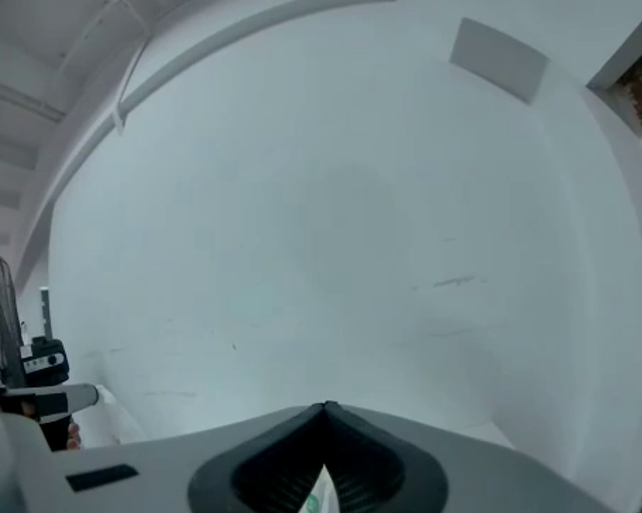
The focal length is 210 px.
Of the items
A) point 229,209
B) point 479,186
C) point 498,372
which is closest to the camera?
point 498,372

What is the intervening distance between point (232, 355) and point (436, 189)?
0.54 metres

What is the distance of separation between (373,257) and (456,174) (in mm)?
240

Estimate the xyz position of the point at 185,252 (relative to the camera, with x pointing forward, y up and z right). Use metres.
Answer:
(0.482, 0.019, -0.333)

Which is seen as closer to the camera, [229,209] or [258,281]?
[258,281]

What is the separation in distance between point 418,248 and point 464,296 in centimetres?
12.2

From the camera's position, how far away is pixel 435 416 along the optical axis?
298mm

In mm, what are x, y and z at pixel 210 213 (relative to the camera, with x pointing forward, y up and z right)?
(482, 109, -260)

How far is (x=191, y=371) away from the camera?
1.399 feet

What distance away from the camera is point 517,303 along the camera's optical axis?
306mm

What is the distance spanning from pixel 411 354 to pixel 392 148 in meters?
0.40

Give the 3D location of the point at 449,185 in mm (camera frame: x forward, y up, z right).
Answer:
(375, 146, 244)

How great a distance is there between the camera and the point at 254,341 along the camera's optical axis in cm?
40.2

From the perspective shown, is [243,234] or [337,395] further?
[243,234]

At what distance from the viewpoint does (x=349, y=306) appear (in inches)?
14.75

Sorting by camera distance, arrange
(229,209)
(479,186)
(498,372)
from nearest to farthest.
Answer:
(498,372) → (479,186) → (229,209)

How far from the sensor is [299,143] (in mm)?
461

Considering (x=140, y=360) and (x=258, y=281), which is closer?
(x=258, y=281)

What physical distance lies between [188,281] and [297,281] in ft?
0.92

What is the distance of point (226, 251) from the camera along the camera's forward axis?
0.45m

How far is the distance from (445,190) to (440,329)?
0.26 meters

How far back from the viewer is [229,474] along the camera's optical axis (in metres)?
0.04

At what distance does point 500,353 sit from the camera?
29.6cm
